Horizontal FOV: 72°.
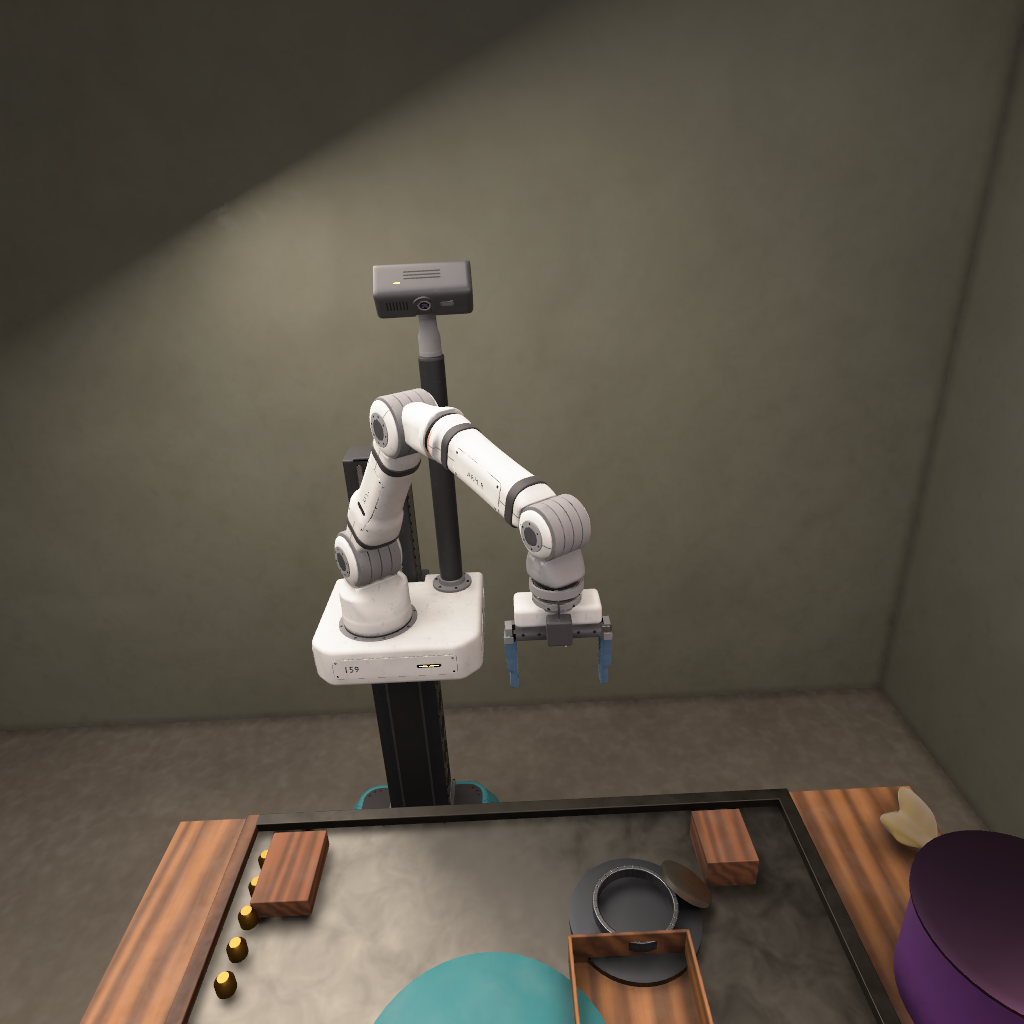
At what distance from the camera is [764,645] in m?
2.646

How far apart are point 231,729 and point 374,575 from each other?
66.74 inches

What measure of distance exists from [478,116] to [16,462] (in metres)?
1.823

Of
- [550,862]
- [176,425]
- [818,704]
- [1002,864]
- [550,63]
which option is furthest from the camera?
[818,704]

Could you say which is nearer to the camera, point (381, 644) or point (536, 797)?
point (381, 644)

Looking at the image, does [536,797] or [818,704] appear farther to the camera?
[818,704]

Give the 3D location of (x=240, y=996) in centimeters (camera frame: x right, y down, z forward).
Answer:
(-38.0, 67.8, 97.7)

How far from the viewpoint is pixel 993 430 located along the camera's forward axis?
2021 millimetres

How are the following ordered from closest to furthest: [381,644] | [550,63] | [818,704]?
[381,644], [550,63], [818,704]

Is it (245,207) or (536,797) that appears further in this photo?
(536,797)

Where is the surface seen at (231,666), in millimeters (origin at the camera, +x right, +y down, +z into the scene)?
(-1061, 584, 2638)

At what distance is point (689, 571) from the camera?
8.216 feet

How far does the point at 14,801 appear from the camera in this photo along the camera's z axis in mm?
2412

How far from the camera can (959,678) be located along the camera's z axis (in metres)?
2.234

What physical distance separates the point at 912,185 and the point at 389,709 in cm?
205.4

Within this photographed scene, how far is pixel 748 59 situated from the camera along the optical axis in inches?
72.94

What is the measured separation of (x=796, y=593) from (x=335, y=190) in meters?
2.039

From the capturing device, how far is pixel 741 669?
8.829ft

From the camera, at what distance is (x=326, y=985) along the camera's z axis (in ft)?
3.233

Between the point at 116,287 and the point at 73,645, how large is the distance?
1.350m

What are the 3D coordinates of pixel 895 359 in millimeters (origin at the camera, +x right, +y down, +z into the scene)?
(1208, -480, 2197)

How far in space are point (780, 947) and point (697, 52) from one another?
2.026 metres

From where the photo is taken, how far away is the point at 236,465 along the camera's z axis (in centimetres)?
230.2
